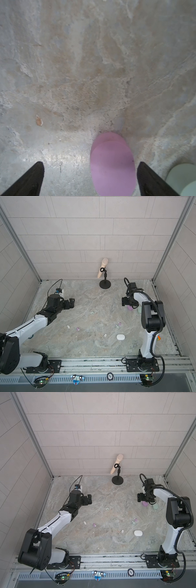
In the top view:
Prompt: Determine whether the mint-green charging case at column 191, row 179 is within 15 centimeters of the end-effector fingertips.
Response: Yes.

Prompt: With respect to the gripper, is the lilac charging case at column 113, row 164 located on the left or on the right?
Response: Right.

